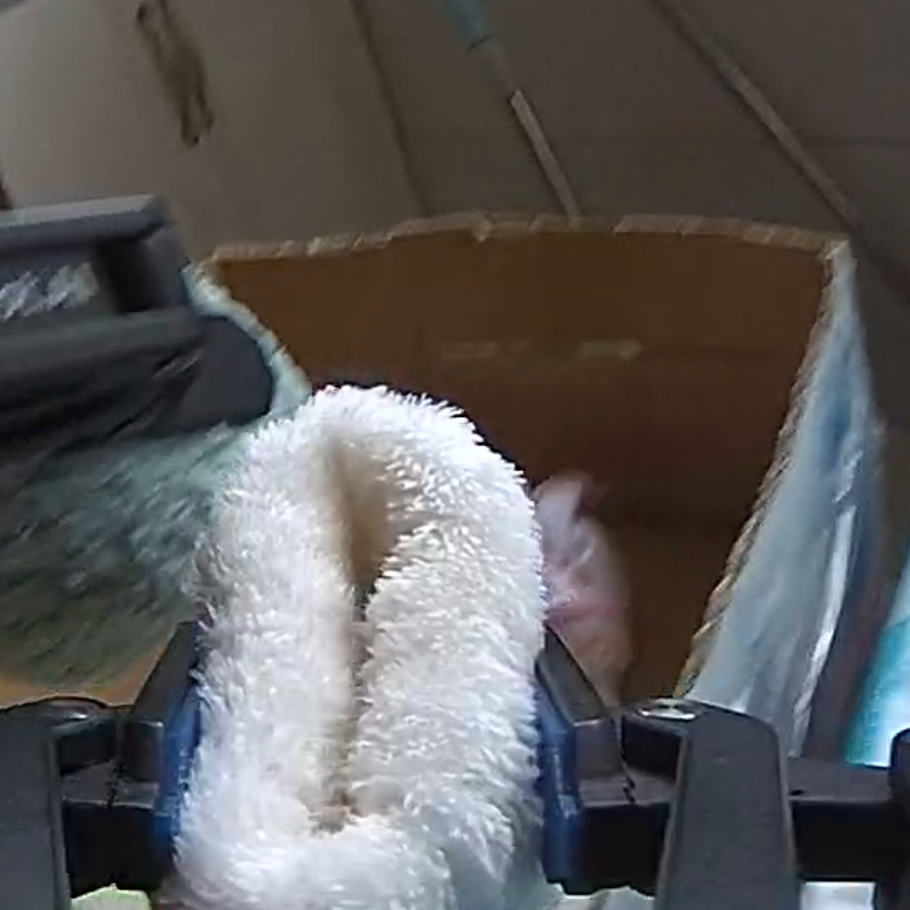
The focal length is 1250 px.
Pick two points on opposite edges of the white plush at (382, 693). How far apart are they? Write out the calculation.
Real span ≈ 3.0 cm
Opposite edges: (204, 686), (531, 700)
Span in pixels = √((531 - 204)² + (700 - 686)²) = 327 px
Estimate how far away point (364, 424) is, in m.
0.131
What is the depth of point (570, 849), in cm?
9.2
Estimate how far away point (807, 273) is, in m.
0.302
